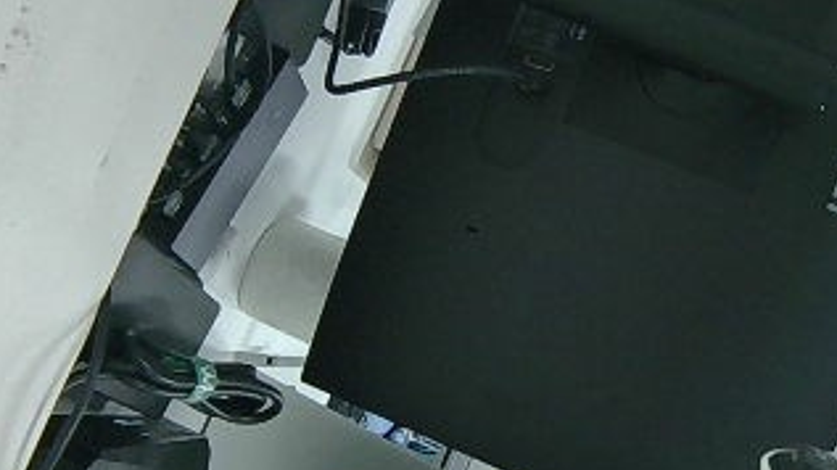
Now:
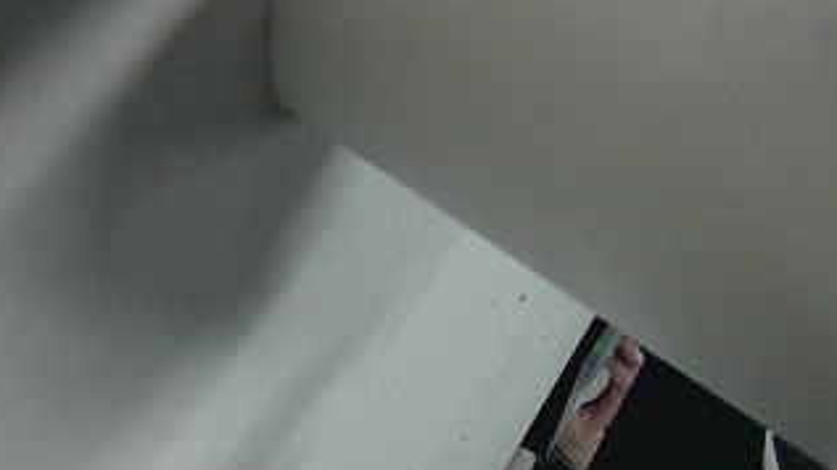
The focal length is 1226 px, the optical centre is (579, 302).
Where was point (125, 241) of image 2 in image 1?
out of view
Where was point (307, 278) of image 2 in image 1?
out of view
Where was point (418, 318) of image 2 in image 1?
out of view
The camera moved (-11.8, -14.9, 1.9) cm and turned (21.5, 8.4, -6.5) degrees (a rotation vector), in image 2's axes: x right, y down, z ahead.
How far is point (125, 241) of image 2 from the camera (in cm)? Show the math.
Same point in image 1: out of view, so can't triangulate
Depth by eye ≈ 17.1 cm
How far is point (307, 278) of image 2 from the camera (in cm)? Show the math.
Same point in image 1: out of view, so can't triangulate
Depth by eye ≈ 23.9 cm
